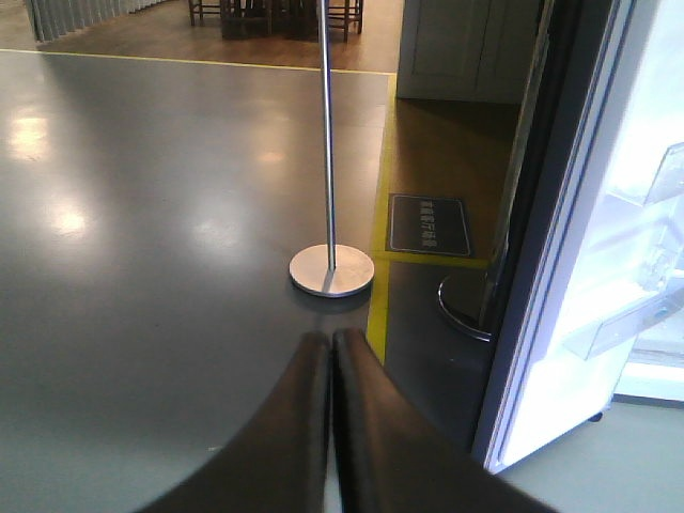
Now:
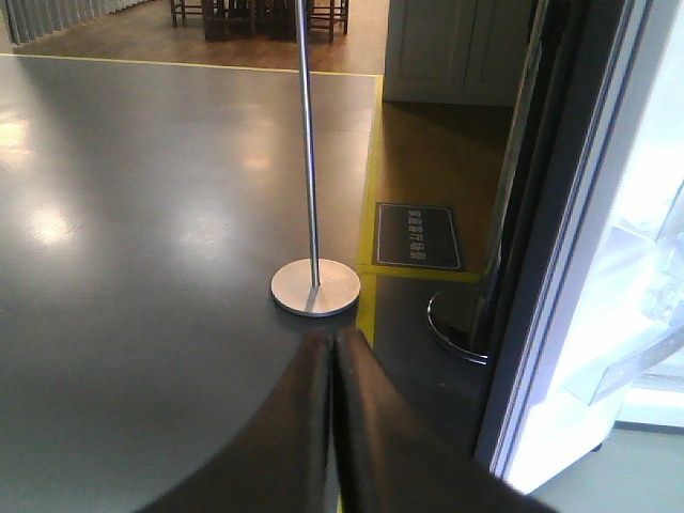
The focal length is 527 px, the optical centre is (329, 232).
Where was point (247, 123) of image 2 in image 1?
[264, 118]
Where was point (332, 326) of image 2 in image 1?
[348, 306]
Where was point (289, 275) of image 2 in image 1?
[306, 259]
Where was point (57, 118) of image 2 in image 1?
[81, 112]
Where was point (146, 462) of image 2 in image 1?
[175, 423]
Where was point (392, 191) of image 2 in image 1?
[405, 183]
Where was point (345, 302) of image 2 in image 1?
[360, 284]
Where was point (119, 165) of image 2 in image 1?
[142, 156]
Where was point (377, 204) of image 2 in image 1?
[391, 195]
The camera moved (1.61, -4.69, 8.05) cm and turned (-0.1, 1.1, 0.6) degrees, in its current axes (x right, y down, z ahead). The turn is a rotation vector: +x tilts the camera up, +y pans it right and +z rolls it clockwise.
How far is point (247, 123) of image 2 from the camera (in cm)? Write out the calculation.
Same point in image 1: (264, 118)
Lens distortion: small
Without the rotation = (264, 118) rotated by (0.1, -1.1, -0.6) degrees = (252, 117)
Disparity in y = 117 - 123 = -6 px, too small to triangulate
Depth: about 288.3 cm
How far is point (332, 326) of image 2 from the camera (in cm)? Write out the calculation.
Same point in image 1: (348, 306)
Lens distortion: small
Without the rotation = (348, 306) rotated by (0.1, -1.1, -0.6) degrees = (339, 305)
Disparity in y = 305 - 326 = -21 px
Pixels from centre = 305 - 232 = 73 px
Depth = (focal length * move down - pixels from centre * move ahead) / disparity = (527 * (-4.69) - 73 * 8.05) / (-21) = (-2471.63 - 587.65) / (-21) = -3059.28 / (-21) = 145.7 cm
